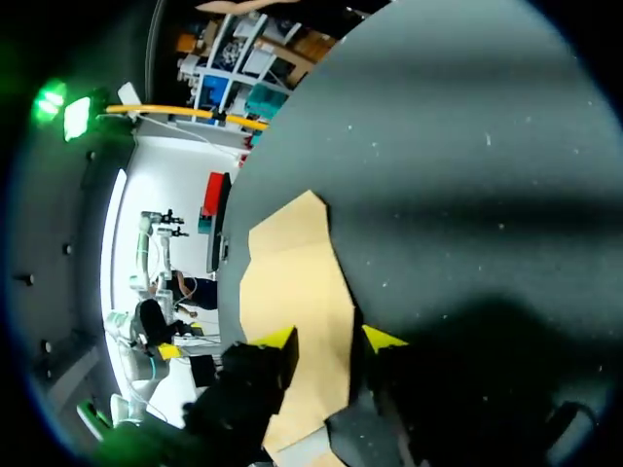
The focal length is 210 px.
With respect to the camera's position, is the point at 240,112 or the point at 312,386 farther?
the point at 240,112

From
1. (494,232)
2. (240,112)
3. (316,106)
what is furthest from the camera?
(240,112)

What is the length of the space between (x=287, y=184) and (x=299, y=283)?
0.115 metres

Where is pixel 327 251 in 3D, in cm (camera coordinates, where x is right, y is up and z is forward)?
(0.1, -0.1, 13.7)

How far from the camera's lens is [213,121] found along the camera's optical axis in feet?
8.156

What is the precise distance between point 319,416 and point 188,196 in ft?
11.418

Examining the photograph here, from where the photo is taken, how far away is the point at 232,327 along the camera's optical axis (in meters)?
0.434

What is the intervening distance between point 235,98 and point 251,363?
310.3cm

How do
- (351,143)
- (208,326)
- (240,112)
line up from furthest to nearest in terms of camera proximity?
1. (208,326)
2. (240,112)
3. (351,143)

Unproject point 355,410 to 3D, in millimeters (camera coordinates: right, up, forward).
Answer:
(19, -101, 98)

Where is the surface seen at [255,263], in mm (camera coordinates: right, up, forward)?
(-97, -19, 270)

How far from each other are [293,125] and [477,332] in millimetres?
282

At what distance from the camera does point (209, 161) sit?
2.853 metres

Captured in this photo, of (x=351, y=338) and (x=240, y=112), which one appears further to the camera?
(x=240, y=112)

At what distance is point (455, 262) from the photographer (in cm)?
6.9

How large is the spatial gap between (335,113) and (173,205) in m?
3.390

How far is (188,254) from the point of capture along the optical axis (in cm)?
260.4

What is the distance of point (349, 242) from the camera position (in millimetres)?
122

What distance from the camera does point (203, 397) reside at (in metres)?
0.048

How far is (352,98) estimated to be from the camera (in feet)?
0.434

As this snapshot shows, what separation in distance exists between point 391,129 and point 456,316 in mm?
103

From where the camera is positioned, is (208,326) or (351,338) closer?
(351,338)

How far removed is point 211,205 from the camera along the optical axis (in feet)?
4.060
